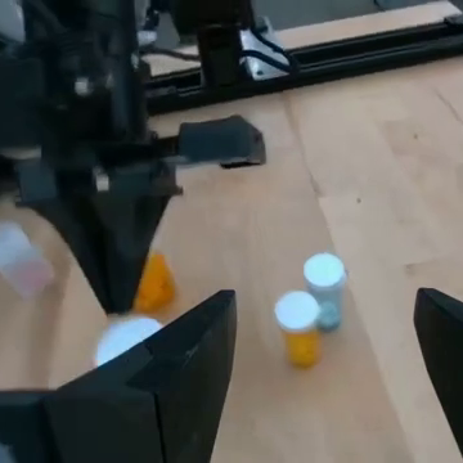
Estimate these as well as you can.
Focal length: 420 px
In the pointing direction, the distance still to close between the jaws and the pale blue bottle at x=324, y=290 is 14 centimeters.
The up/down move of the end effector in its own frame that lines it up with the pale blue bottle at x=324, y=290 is 7 centimeters down.
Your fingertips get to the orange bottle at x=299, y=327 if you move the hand 0 centimeters to the left, 8 centimeters down and 11 centimeters forward.
